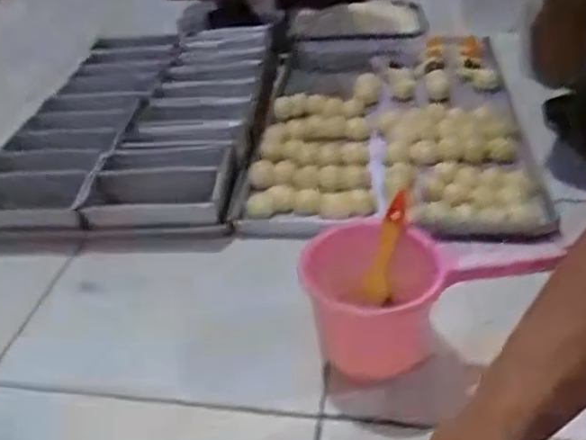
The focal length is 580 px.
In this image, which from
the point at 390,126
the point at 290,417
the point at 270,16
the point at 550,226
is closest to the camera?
the point at 290,417

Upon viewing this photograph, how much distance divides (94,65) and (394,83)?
2.137 feet

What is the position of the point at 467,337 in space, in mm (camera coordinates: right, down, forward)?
(201, 136, 670)

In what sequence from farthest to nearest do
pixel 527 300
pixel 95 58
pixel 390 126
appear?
pixel 95 58
pixel 390 126
pixel 527 300

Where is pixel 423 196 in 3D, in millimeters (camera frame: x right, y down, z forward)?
(187, -34, 836)

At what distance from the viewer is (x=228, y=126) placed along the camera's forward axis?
0.97 metres

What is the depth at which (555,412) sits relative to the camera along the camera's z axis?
0.37 meters

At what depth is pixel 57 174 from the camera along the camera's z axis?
0.87 metres

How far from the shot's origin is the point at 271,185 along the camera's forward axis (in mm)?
899

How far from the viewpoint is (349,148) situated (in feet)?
3.15

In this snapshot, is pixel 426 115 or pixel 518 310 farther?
pixel 426 115

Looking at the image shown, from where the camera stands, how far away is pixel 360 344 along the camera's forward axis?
1.964ft

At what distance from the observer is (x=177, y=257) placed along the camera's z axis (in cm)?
78.9

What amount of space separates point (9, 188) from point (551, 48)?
2.836 ft

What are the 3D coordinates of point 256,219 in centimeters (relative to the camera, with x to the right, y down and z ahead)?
(-5.2, -0.1, 82.1)

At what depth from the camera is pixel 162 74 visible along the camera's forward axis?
1124 millimetres

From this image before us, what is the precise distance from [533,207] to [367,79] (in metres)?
0.43

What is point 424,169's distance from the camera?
0.92 metres

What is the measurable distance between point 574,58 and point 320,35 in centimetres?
56.7

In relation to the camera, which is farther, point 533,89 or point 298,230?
point 533,89

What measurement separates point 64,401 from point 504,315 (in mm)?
501

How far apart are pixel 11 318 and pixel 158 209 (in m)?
0.27

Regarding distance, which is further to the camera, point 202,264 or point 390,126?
point 390,126
